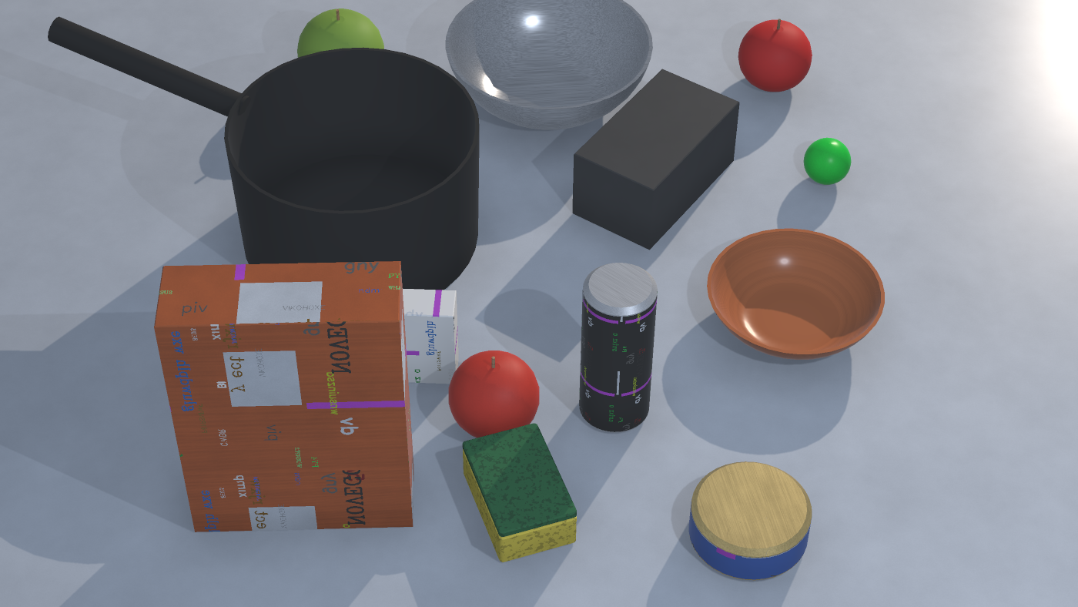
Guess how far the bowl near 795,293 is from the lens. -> 1.54 m
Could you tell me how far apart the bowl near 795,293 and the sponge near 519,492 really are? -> 0.32 m
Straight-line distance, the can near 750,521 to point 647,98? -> 0.43 m
